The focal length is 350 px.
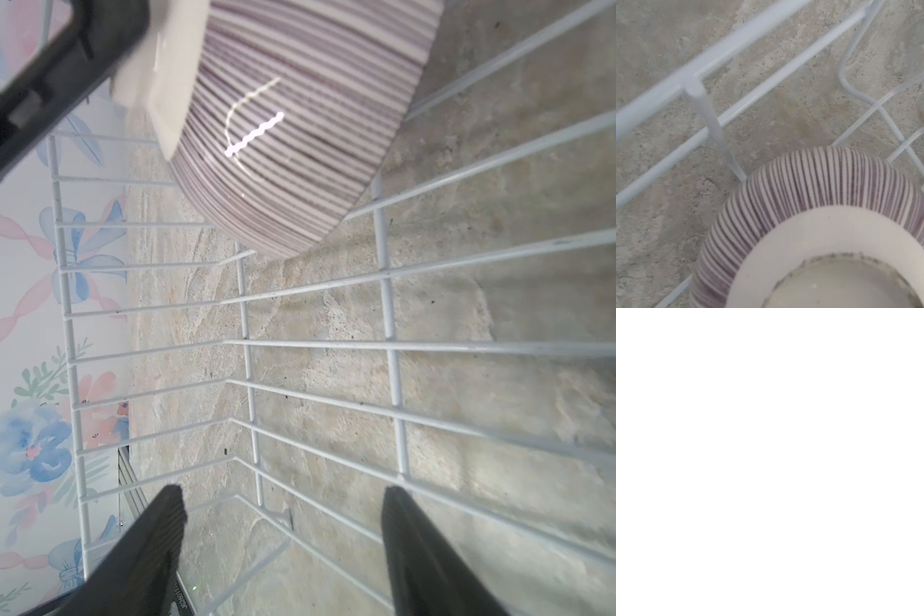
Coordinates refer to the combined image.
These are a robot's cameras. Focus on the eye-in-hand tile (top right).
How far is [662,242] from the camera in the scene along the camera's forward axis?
0.632ft

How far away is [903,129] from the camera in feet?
0.699

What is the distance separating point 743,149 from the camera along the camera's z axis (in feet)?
0.656

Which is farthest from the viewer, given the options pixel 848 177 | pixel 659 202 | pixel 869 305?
pixel 659 202

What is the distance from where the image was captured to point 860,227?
10.3 cm

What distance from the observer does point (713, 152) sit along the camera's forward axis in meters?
0.198

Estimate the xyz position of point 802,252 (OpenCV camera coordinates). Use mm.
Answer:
(10, 26, 100)

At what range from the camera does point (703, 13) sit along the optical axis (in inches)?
7.91

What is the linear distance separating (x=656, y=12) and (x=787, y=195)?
134 millimetres

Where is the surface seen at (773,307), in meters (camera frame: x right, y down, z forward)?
(0.002, 0.037, 0.092)

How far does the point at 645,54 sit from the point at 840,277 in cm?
15.6

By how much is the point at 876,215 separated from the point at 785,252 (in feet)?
0.100

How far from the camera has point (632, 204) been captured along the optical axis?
0.629 feet

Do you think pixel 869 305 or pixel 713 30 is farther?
pixel 713 30

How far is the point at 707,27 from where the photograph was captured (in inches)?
7.91

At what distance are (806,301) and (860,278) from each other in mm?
15

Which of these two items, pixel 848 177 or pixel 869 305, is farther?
pixel 848 177
